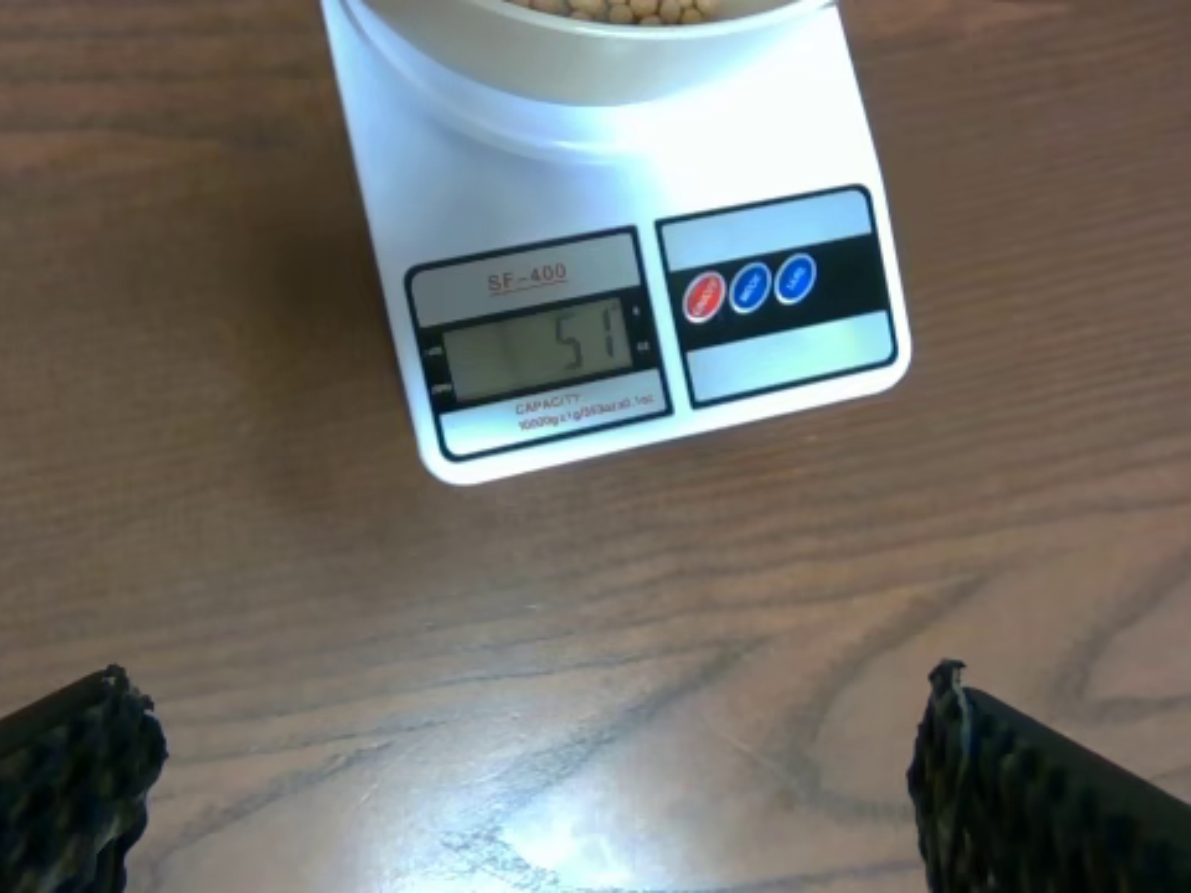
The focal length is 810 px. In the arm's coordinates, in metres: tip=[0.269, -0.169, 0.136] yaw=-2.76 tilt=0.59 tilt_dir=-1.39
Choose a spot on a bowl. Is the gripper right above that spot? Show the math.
Bowl: pixel (549, 58)
Spot straight below the gripper: (472, 619)
Offset right in the picture ≈ 0.008 m
Offset up in the picture ≈ 0.121 m
Picture right, in the arm's axes = (cos(yaw), sin(yaw)) = (cos(-2.76), sin(-2.76)) = (-0.928, -0.372)
Picture up, in the arm's axes = (-sin(yaw), cos(yaw)) = (0.372, -0.928)
Move = offset right × picture right + offset up × picture up = 0.008 × (-0.928, -0.372) + 0.121 × (0.372, -0.928) = (0.038, -0.115) m
New position = tip + move = (0.269, -0.169) + (0.038, -0.115) = (0.307, -0.284) m
Distance to move = √(0.038² + (-0.115)²) = 0.121 m
Lined up (within 0.02 m)? 0.121 ≥ 0.02, so no
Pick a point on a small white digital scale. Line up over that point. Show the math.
Small white digital scale: pixel (643, 288)
Spot straight below the gripper: (472, 619)
Offset right in the picture ≈ 0.046 m
Offset up in the picture ≈ 0.095 m
Picture right, in the arm's axes = (cos(yaw), sin(yaw)) = (cos(-2.76), sin(-2.76)) = (-0.928, -0.372)
Picture up, in the arm's axes = (-sin(yaw), cos(yaw)) = (0.372, -0.928)
Move = offset right × picture right + offset up × picture up = 0.046 × (-0.928, -0.372) + 0.095 × (0.372, -0.928) = (-0.007, -0.105) m
New position = tip + move = (0.269, -0.169) + (-0.007, -0.105) = (0.262, -0.274) m
Distance to move = √((-0.007)² + (-0.105)²) = 0.105 m
Already lined up (within 0.02 m)? 0.105 ≥ 0.02, so no
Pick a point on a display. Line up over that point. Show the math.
Display: pixel (554, 346)
Spot straight below the gripper: (472, 619)
Offset right in the picture ≈ 0.021 m
Offset up in the picture ≈ 0.078 m
Picture right, in the arm's axes = (cos(yaw), sin(yaw)) = (cos(-2.76), sin(-2.76)) = (-0.928, -0.372)
Picture up, in the arm's axes = (-sin(yaw), cos(yaw)) = (0.372, -0.928)
Move = offset right × picture right + offset up × picture up = 0.021 × (-0.928, -0.372) + 0.078 × (0.372, -0.928) = (0.010, -0.080) m
New position = tip + move = (0.269, -0.169) + (0.010, -0.080) = (0.279, -0.249) m
Distance to move = √(0.010² + (-0.080)²) = 0.081 m
Already lined up (within 0.02 m)? 0.081 ≥ 0.02, so no
